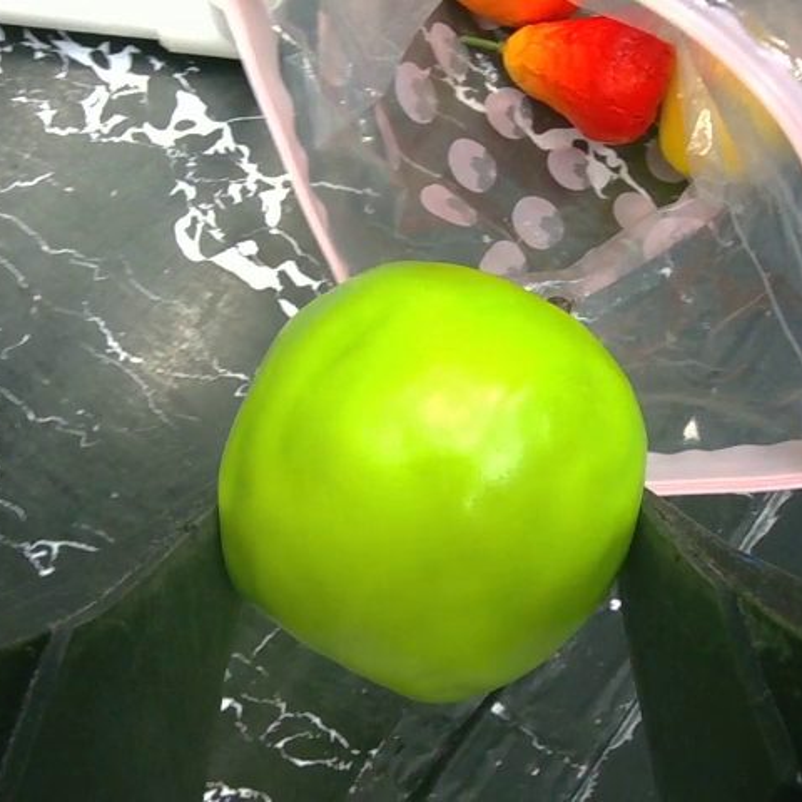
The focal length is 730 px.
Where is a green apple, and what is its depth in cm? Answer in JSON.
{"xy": [433, 458], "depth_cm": 10.5}
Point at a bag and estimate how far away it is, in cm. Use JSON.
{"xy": [704, 266], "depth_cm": 26.9}
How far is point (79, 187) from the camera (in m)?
0.305
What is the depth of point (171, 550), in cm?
10.2
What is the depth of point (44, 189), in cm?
30.2
